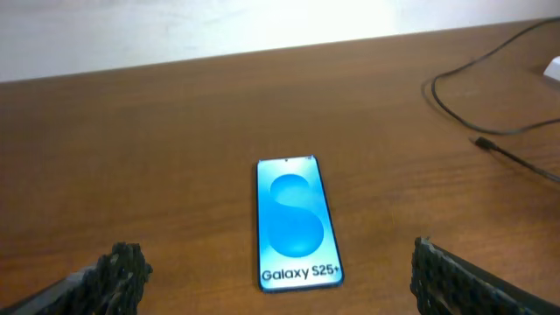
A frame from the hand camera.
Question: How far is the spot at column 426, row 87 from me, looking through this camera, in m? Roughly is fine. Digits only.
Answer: 0.48

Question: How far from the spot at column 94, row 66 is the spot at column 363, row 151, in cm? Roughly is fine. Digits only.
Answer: 53

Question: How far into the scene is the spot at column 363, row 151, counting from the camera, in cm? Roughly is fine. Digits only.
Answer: 37

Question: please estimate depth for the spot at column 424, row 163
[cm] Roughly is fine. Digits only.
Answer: 35

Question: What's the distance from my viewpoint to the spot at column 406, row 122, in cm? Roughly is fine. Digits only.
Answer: 41

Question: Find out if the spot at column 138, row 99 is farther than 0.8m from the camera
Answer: No.

